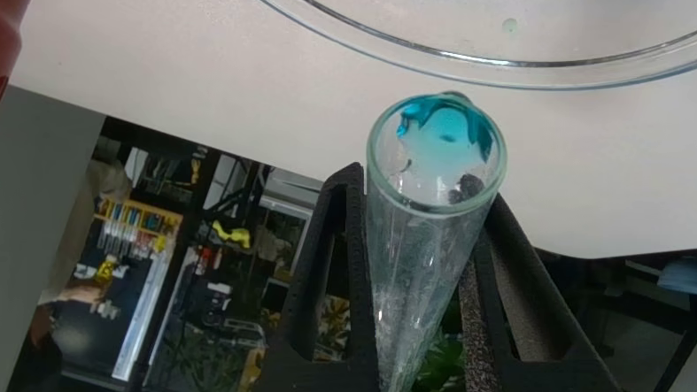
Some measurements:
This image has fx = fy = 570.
> the point at [179, 328] further than 1 metre from cam
(Y/N)
Y
> the point at [523, 75] further than 0.06 metres from cam
(Y/N)
Y
> the point at [176, 212] further than 5 metres from cam
(Y/N)
N
> the point at [644, 346] further than 4 metres from cam
(Y/N)
N
> the point at [274, 195] further than 7 metres from cam
(Y/N)
N
